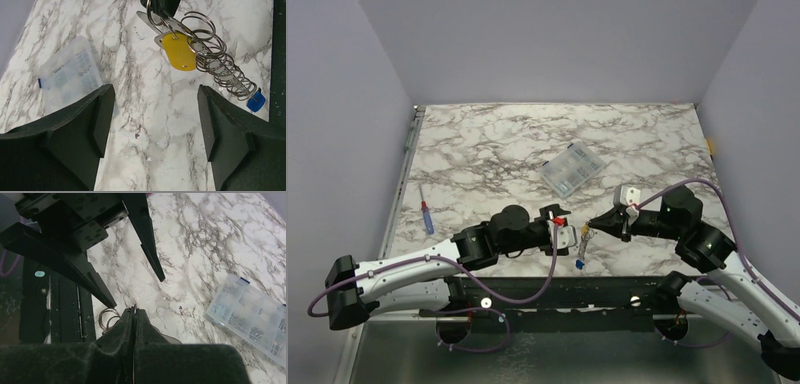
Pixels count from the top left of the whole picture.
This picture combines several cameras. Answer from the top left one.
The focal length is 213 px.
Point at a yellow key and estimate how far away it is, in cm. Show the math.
Pixel: (180, 52)
Edge pixels: (167, 57), (189, 47)
Size in the image = sqrt((189 - 167)^2 + (57 - 47)^2) = 24 px
Actual size ≈ 1.7 cm
Depth = focal length * actual size / size in the image = 213 * 1.7 / 24 = 15.1 cm
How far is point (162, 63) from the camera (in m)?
0.41
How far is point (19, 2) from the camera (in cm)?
66.0
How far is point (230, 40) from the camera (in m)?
0.37
